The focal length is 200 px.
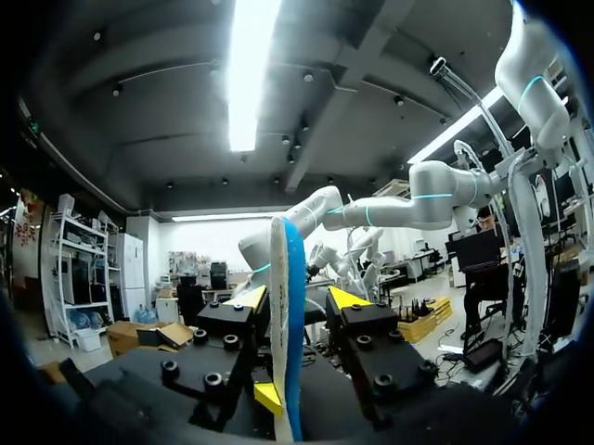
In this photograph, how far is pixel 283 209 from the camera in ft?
15.999

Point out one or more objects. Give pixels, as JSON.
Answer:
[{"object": "insole", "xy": [289, 316]}]

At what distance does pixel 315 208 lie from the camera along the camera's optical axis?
0.667m

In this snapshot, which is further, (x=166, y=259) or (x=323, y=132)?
(x=166, y=259)

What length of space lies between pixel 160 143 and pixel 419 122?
5.122m

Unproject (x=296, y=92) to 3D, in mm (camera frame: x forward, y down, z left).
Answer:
(2439, -1824, 34)

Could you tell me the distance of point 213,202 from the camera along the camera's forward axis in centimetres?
441.9

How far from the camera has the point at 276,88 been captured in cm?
231.5

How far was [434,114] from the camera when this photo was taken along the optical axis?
290.8 cm

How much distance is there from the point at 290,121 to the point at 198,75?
173.7 centimetres

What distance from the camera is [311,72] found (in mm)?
2113

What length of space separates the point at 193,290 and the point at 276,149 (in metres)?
3.125

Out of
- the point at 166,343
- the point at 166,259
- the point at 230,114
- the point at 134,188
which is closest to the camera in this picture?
the point at 166,343

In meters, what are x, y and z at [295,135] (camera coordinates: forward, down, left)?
(3.411, -1.512, 0.060)

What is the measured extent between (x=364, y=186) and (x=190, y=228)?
4.944 metres

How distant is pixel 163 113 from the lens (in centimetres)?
216.2

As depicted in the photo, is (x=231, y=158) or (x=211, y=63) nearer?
(x=211, y=63)

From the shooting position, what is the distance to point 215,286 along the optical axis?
150.97 inches
